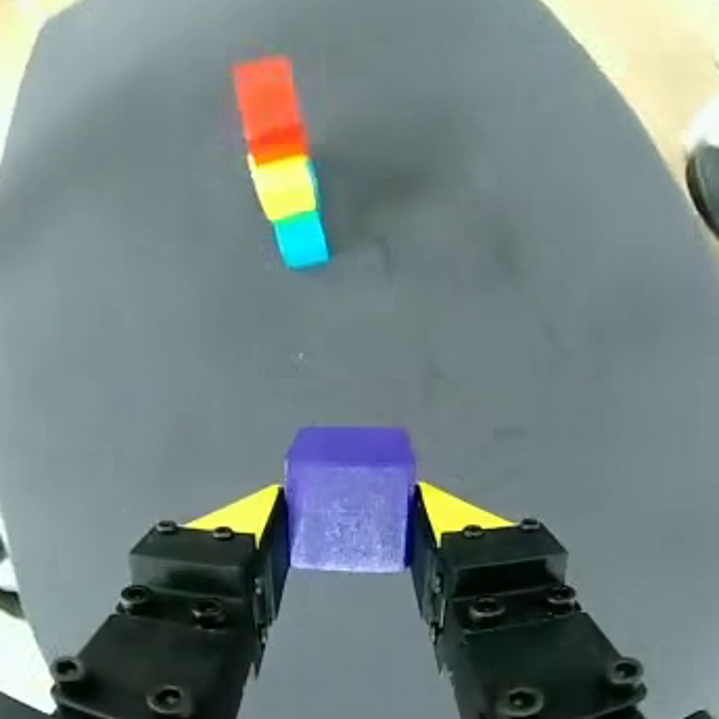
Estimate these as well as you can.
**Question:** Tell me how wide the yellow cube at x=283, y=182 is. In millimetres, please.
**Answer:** approx. 32 millimeters

